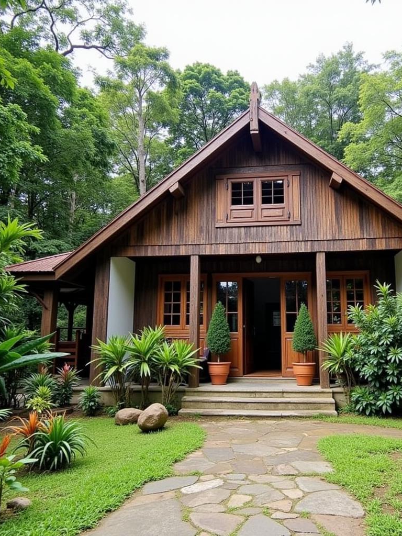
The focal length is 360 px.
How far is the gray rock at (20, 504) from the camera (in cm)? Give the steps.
Edges: (6, 504), (31, 503)
Actual size ≈ 17.5 cm
Size in the image = sqrt((31 - 6)^2 + (504 - 503)^2) = 25 px
Distance = focal length * actual size / size in the image = 360 * 17.5 / 25 = 252.0 cm
